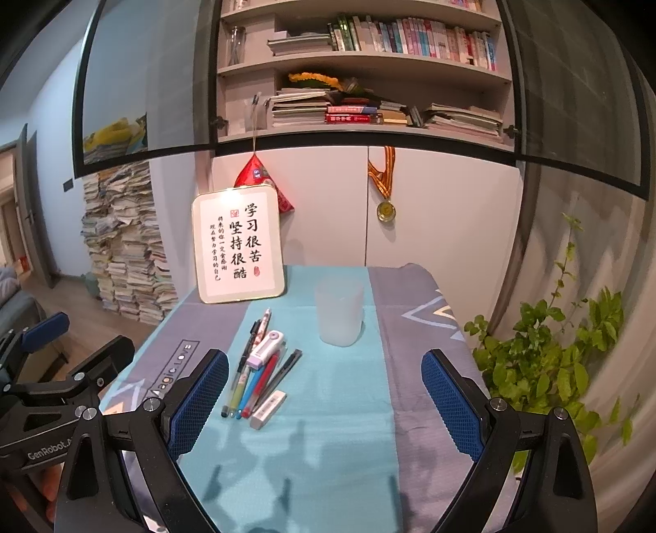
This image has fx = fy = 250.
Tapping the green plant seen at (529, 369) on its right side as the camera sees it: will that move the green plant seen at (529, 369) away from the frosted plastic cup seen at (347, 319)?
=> no
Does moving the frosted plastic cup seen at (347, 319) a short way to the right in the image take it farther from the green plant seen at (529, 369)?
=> no
